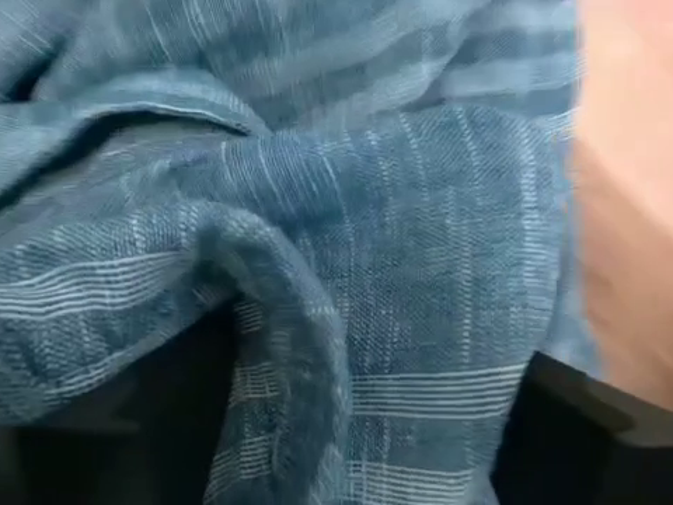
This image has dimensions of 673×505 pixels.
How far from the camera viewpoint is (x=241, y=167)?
8.6 cm

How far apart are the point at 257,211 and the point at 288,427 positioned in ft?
0.14

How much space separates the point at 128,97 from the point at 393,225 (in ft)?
0.22

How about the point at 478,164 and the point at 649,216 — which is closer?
the point at 478,164

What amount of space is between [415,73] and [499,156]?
50mm

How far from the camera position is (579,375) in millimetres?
79

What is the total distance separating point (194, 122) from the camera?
0.10m

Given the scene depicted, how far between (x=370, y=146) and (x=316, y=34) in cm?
5.4

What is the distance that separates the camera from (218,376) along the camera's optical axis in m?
0.09

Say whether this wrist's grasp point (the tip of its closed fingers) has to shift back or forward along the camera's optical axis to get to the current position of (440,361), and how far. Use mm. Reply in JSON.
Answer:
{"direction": "back", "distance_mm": 30}

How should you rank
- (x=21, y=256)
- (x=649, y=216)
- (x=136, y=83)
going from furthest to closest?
1. (x=649, y=216)
2. (x=136, y=83)
3. (x=21, y=256)

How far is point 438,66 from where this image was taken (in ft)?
0.41

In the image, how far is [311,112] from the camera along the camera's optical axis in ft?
0.41

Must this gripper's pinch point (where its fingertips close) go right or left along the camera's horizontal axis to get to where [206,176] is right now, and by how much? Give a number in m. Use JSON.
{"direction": "left", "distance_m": 0.028}

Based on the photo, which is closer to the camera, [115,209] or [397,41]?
[115,209]

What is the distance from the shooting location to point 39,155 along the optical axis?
9.9cm

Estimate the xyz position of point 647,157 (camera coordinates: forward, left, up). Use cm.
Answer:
(13.7, -8.9, 2.7)

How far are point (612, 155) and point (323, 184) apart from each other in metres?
0.10

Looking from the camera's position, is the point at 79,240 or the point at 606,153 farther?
the point at 606,153

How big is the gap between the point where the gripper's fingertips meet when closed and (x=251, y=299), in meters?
0.03

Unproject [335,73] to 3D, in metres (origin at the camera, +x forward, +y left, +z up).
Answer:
(0.123, 0.000, 0.048)

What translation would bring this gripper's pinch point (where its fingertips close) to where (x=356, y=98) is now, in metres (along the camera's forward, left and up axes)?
(0.014, -0.003, 0.061)

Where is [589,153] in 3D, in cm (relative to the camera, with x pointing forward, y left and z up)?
(13.7, -7.3, 2.9)

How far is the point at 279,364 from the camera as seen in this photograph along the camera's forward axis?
0.09 meters

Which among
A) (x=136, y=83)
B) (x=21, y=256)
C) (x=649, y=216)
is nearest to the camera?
(x=21, y=256)

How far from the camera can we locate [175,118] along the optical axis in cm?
10.5
